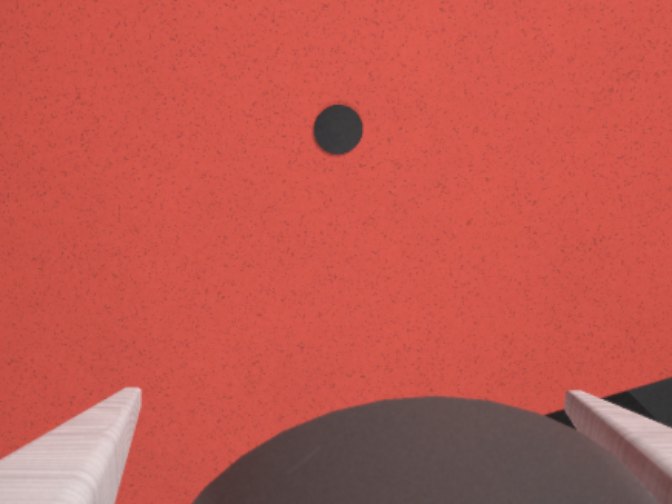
The surface at (x=557, y=353) and the surface at (x=272, y=80): which one is nearer to the camera? Tell me briefly. The surface at (x=272, y=80), by the look of it.
Check whether the distance from the camera to the coin at (x=338, y=128) exceeds 50 cm. no
Can you tell how far the surface at (x=540, y=97) is from the camera? Tell me briefly. 33.6 cm, roughly.
what is distance of the surface at (x=330, y=379) to the camera
Tell me briefly. Roughly 37.1 cm.
Distance of the surface at (x=202, y=356) from the lens? Tell me briefly. Close to 36.2 cm.
What distance separates the surface at (x=171, y=173) from the camera? Tell me briefly. 33.3 cm.
